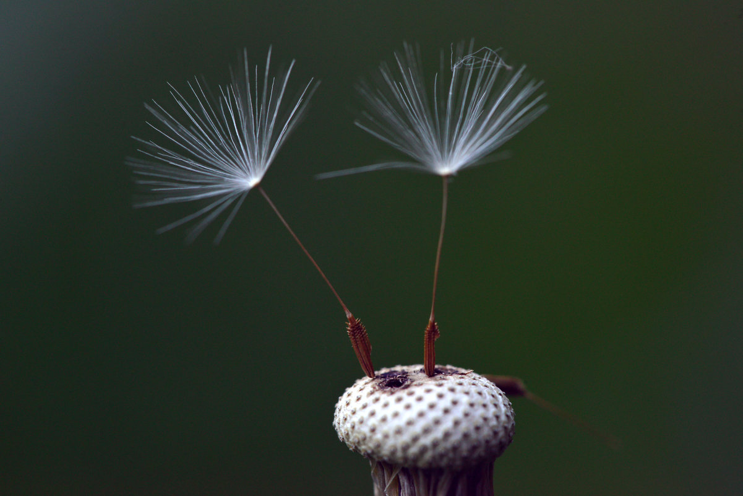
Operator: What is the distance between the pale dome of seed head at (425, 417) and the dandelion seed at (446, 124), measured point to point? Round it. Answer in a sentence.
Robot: In the real scene, the pale dome of seed head at (425, 417) and the dandelion seed at (446, 124) are separated by 0.02 meters, point to point.
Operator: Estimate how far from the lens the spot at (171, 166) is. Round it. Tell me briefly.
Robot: The spot at (171, 166) is at a depth of 0.04 meters.
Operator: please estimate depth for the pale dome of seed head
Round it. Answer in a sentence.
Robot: The distance between the lens and the pale dome of seed head is 0.04 meters.
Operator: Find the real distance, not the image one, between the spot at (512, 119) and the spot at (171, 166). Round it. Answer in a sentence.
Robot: The spot at (512, 119) and the spot at (171, 166) sit about 0.02 meters from each other.
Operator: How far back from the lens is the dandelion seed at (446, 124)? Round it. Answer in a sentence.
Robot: The dandelion seed at (446, 124) appears at a camera distance of 0.04 meters.
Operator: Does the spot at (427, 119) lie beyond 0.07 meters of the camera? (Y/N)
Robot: N
